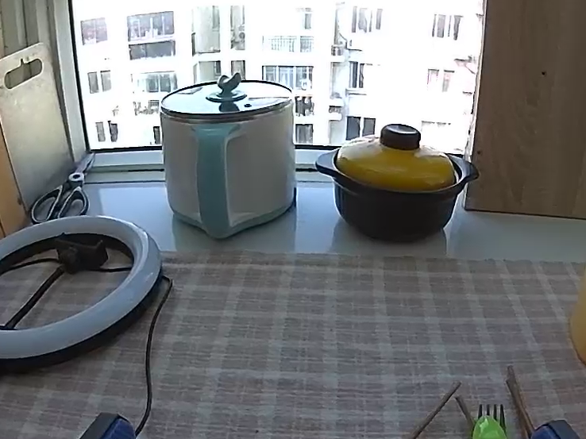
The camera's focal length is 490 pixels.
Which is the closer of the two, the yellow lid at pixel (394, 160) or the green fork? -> the green fork
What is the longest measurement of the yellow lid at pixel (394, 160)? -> 5.4 inches
